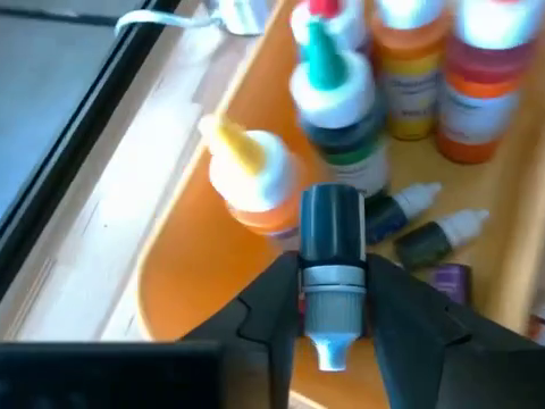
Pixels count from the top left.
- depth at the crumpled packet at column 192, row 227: Can't see any crumpled packet
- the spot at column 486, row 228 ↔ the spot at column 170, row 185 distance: 207 millimetres
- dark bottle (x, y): column 333, row 256
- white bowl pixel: Not in view
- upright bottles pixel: column 414, row 68
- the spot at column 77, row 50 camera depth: 1767 millimetres
